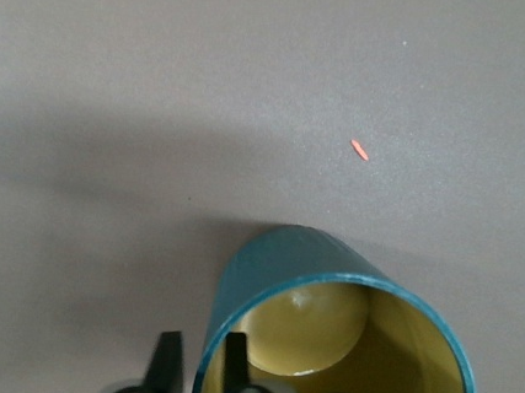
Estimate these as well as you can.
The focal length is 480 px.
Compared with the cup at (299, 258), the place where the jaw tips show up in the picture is lower.
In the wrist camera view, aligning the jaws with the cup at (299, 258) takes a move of 3.2 cm right and 3.7 cm up.
